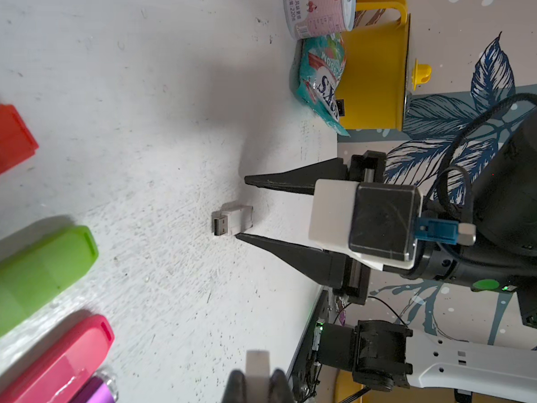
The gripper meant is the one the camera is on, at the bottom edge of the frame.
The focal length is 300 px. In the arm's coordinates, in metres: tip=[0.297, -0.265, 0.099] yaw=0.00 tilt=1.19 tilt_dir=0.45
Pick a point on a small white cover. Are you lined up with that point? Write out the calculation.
Small white cover: pixel (256, 357)
Where the gripper would land, going straight down: (90, 337)
Gap right in the image ≈ 0.002 m
Gap up in the image ≈ 0.006 m (as if seen from straight overhead; perspective puts the point's pixel below the landing spot)
Image right, in the arm's axes = (cos(yaw), sin(yaw)) = (cos(0.00), sin(0.00)) = (1.000, 0.000)
Image up, in the arm's axes = (-sin(yaw), cos(yaw)) = (0.000, 1.000)
Move = gap right × image right + gap up × image up = 0.002 × (1.000, 0.000) + 0.006 × (0.000, 1.000) = (0.002, 0.006) m
New position = tip + move = (0.297, -0.265) + (0.002, 0.006) = (0.299, -0.259) m
Distance to move = √(0.002² + 0.006²) = 0.006 m
Lined up (within 0.02 m)? 0.006 < 0.02, so yes
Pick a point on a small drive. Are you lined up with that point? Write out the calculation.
Small drive: pixel (232, 224)
Where the gripper would land, going straight down: (90, 337)
Gap right in the image ≈ 0.131 m
Gap up in the image ≈ 0.032 m
Image right, in the arm's axes = (cos(yaw), sin(yaw)) = (cos(0.00), sin(0.00)) = (1.000, 0.000)
Image up, in the arm's axes = (-sin(yaw), cos(yaw)) = (0.000, 1.000)
Move = gap right × image right + gap up × image up = 0.131 × (1.000, 0.000) + 0.032 × (0.000, 1.000) = (0.131, 0.032) m
New position = tip + move = (0.297, -0.265) + (0.131, 0.032) = (0.428, -0.233) m
Distance to move = √(0.131² + 0.032²) = 0.135 m
Lined up (within 0.02 m)? 0.135 ≥ 0.02, so no
